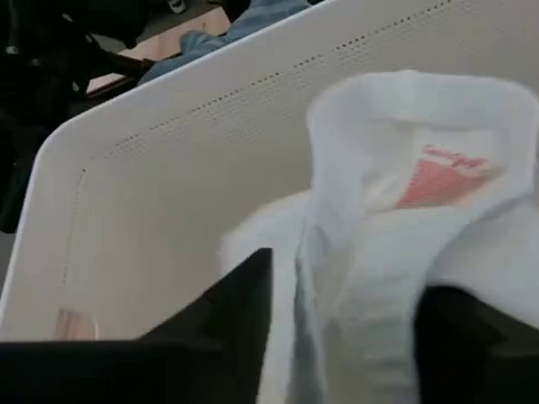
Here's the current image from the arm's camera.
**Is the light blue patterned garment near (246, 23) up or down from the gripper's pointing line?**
Up.

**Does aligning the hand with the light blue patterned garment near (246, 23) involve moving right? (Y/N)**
N.

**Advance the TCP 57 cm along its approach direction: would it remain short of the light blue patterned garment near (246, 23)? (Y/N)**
N.

